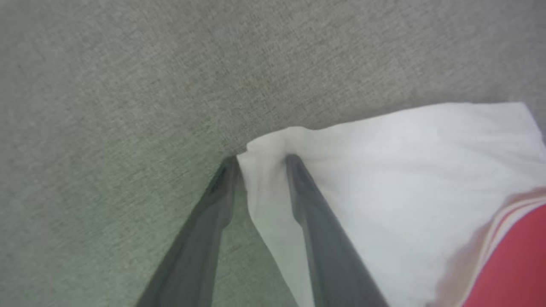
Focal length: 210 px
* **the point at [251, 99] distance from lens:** 80 mm
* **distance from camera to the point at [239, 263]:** 89 mm
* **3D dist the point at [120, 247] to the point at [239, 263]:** 50 mm
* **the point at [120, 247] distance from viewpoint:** 83 mm
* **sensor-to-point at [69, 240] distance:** 81 mm
